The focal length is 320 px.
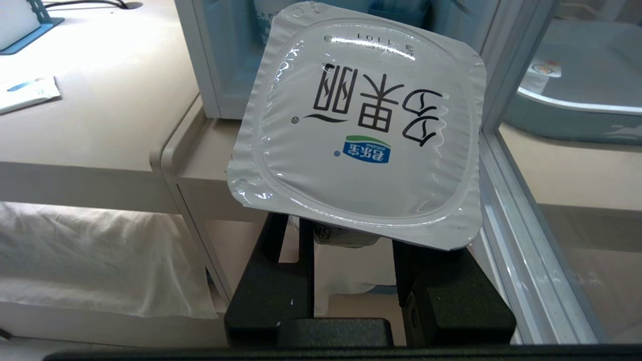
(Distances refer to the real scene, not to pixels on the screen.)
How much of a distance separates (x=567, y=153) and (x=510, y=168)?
0.21 meters

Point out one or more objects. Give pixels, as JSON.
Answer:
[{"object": "cup", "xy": [360, 126]}]

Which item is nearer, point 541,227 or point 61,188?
point 541,227

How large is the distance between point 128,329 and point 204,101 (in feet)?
2.62

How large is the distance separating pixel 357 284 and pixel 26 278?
836 mm

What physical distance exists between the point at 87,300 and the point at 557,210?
99.9 cm

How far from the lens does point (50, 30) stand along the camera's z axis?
0.74m

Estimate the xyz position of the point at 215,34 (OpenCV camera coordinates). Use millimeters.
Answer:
(-134, -184, 411)

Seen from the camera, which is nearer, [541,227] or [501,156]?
[541,227]

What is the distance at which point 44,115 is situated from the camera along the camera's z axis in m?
0.51

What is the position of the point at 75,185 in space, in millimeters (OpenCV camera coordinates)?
(-344, 6, 454)

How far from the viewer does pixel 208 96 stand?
0.45 meters

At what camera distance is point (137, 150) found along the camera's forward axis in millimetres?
450

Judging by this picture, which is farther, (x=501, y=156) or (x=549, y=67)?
(x=549, y=67)

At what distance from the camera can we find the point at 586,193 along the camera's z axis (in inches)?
16.21

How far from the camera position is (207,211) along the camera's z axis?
0.48 meters

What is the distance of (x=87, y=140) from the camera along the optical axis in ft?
1.52

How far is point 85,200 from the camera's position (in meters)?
0.48
